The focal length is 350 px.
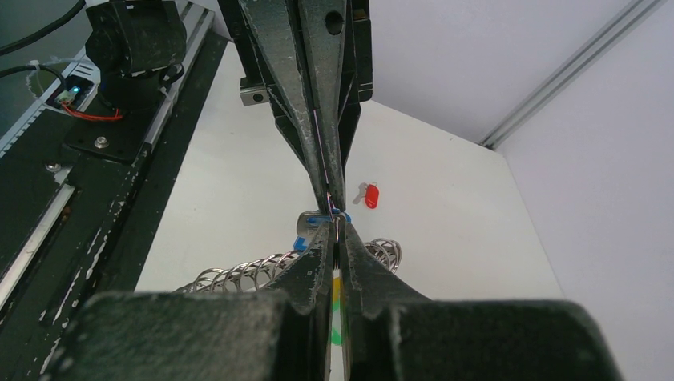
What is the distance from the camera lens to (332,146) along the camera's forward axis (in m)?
0.153

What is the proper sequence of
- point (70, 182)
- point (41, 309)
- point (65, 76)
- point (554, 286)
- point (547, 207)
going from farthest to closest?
point (547, 207) > point (554, 286) > point (65, 76) > point (70, 182) > point (41, 309)

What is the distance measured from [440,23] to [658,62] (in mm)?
386

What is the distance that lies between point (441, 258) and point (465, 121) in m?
0.457

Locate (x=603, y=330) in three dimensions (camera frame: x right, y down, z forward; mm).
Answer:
(447, 235, 567)

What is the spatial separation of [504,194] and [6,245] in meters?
0.810

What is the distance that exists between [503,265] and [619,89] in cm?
40.8

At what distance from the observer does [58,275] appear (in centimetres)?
31.4

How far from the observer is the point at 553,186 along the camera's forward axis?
722 millimetres

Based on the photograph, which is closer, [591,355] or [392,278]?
[591,355]

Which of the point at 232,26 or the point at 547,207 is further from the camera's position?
the point at 547,207

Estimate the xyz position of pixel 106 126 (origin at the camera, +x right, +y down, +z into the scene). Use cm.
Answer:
(-27.7, -7.8, 41.5)

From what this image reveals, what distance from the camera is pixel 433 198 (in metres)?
0.640

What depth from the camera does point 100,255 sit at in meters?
0.339

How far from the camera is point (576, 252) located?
0.641 m

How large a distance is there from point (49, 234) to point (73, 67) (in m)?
0.244

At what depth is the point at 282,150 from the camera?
1.759ft

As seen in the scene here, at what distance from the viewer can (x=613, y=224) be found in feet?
1.953

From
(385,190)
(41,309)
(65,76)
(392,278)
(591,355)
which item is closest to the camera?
(591,355)

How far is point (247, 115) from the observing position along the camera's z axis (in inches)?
21.46

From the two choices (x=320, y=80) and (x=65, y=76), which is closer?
(x=320, y=80)

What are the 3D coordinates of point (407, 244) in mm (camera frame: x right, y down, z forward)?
(110, 85, 539)

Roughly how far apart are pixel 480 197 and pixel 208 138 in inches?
21.07
